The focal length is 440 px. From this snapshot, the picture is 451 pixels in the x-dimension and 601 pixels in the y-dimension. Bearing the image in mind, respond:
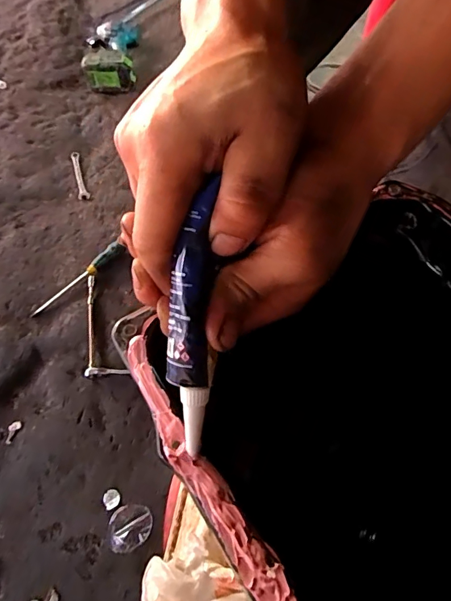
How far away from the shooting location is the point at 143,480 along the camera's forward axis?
77.5cm

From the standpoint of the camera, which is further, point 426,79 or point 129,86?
point 129,86

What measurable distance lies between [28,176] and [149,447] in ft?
2.424

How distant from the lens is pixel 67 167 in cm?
113.3

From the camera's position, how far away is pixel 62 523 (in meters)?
0.740

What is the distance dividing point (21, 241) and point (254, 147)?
3.162 ft

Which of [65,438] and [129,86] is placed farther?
[129,86]

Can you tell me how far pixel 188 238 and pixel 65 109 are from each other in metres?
1.244

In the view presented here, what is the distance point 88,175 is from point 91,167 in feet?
0.080

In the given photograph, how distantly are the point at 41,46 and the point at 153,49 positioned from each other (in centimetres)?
34.9

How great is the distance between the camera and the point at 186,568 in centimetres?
22.9

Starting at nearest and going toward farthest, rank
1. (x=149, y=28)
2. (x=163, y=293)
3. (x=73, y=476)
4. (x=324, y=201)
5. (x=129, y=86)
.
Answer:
(x=324, y=201)
(x=163, y=293)
(x=73, y=476)
(x=129, y=86)
(x=149, y=28)

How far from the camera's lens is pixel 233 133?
17.5 centimetres

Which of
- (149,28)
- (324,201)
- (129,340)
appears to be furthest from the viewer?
(149,28)

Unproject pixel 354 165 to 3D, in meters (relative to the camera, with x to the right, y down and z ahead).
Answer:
(0.056, -0.059, 0.192)

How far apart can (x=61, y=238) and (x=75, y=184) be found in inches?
6.88

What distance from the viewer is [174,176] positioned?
0.177 m

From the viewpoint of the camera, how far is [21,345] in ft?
2.884

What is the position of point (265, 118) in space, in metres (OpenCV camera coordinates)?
(0.016, -0.072, 0.173)

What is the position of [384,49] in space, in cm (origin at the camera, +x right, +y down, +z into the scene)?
(7.3, -11.6, 20.3)

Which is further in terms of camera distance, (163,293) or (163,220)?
(163,293)

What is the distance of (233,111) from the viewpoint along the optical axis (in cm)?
17.2

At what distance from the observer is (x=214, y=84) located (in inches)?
6.88
